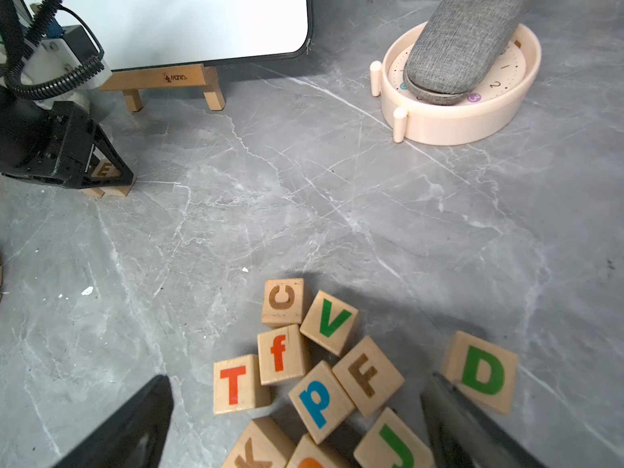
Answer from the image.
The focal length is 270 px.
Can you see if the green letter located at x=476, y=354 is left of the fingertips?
No.
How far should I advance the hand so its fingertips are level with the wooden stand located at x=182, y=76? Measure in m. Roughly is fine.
0.31
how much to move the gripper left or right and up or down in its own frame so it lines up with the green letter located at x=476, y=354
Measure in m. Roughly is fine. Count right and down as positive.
[0.10, 0.03]
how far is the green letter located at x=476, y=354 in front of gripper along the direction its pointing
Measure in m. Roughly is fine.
0.04
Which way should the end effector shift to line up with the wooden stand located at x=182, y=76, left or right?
left
